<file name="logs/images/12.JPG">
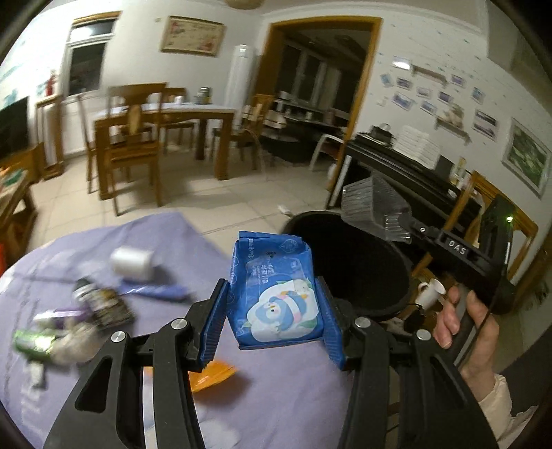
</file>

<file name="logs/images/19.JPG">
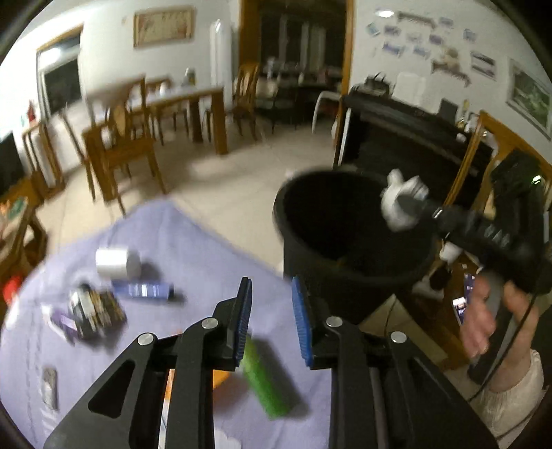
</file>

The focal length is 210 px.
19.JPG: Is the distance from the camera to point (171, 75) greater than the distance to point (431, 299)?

Yep

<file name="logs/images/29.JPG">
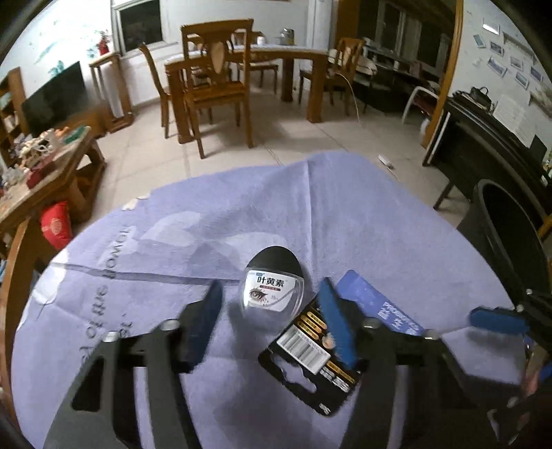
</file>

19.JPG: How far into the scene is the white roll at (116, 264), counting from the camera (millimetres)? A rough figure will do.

Around 189 mm.

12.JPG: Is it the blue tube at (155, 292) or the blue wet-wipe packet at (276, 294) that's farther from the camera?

The farther one is the blue tube.

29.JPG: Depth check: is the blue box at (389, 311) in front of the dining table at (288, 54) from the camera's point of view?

Yep

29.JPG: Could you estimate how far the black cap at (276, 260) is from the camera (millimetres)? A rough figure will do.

135 mm, roughly.

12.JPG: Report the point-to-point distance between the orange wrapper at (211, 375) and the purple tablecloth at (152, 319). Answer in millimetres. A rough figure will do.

It comes to 93 mm.

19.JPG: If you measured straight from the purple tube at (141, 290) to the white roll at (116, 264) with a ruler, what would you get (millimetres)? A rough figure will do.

About 42 mm apart.

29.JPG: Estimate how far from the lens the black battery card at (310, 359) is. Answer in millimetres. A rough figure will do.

Approximately 110 mm.

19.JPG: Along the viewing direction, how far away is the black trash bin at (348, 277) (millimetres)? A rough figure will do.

222 mm or so.

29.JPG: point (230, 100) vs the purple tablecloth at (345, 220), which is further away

That's point (230, 100).

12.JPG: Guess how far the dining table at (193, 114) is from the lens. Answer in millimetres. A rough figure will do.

Its depth is about 1682 mm.

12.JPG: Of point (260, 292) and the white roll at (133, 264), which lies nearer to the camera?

Point (260, 292) is in front.

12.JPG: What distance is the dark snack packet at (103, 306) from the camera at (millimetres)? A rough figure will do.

I'd say 172 mm.

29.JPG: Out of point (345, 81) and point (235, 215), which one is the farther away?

That would be point (345, 81).

